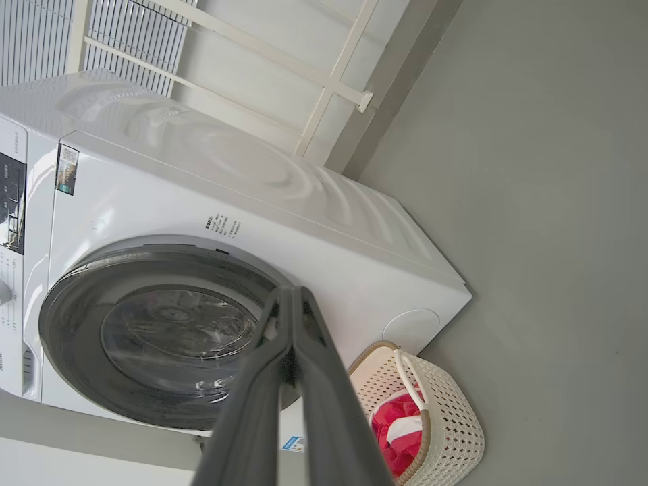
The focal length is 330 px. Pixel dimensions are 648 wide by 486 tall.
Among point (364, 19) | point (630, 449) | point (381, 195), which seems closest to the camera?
point (630, 449)

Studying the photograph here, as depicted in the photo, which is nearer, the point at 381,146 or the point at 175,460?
the point at 381,146

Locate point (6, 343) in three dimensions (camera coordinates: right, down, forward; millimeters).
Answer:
(-569, 183, 513)

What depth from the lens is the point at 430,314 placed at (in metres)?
0.587

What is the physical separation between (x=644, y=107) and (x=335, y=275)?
0.454 meters

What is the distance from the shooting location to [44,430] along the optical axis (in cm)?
144.5

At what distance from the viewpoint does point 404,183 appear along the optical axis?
0.938 m

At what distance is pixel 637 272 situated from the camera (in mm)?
409

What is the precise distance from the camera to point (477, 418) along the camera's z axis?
0.519 meters

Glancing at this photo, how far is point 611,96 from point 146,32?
1.143 m

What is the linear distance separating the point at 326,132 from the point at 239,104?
331 millimetres

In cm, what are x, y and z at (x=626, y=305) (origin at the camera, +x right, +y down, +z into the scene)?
(33.8, 7.0, 40.7)

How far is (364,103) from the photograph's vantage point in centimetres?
114.4

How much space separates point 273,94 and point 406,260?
86.5 cm

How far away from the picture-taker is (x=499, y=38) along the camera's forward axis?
0.771 metres

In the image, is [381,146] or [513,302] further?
[381,146]

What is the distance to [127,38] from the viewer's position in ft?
3.107

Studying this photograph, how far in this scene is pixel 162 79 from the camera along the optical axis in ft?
3.375

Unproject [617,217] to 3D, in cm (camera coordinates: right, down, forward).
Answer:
(36.0, -3.1, 44.8)

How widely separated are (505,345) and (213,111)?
1069mm

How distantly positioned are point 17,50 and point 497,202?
144.7 centimetres

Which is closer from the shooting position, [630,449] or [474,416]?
[630,449]

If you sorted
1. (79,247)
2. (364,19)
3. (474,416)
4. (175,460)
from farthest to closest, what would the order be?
(175,460), (364,19), (474,416), (79,247)
